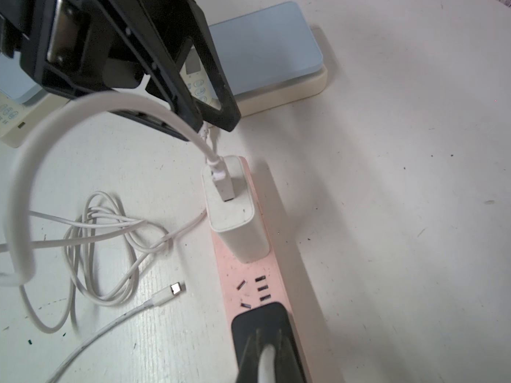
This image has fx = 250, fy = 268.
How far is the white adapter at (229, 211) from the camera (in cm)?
13.8
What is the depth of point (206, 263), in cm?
21.6
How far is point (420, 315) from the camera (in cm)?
17.7
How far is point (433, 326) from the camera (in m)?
0.173
